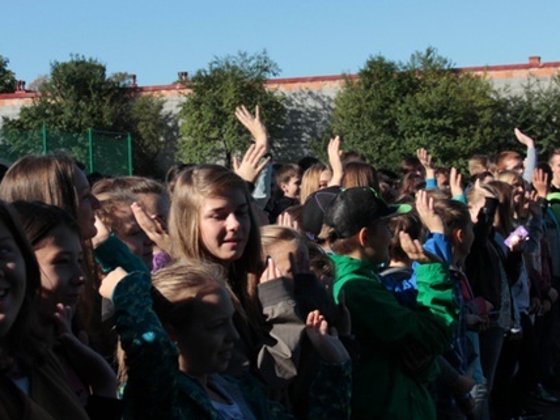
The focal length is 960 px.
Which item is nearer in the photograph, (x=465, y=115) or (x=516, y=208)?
(x=516, y=208)

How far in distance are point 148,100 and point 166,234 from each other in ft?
140

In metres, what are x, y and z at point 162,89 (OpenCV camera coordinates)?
(-5.74, -5.90, 47.10)

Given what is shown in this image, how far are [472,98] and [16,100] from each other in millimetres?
21126

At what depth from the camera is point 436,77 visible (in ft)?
137

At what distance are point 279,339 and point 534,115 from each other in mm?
39133

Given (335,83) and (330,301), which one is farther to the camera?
(335,83)

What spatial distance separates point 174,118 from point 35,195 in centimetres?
4351

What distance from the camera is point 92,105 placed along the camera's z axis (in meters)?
45.1

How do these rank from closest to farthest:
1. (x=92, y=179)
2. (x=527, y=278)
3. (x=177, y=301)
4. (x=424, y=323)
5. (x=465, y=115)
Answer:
1. (x=177, y=301)
2. (x=424, y=323)
3. (x=92, y=179)
4. (x=527, y=278)
5. (x=465, y=115)

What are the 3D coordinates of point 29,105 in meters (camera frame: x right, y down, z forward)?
(-11.75, -4.91, 44.91)

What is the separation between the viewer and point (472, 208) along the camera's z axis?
7003 mm

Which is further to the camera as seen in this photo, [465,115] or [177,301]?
[465,115]

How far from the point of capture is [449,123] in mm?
39758

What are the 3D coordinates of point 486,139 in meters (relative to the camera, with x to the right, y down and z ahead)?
(8.50, -2.92, 39.99)

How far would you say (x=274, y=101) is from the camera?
44326mm

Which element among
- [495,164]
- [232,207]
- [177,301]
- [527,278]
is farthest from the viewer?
[495,164]

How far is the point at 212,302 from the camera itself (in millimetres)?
2783

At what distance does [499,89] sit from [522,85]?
110 cm

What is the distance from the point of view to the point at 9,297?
206 cm

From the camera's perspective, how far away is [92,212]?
3258 mm

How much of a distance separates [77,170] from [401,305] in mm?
1640

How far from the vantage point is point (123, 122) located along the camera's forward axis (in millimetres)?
45826
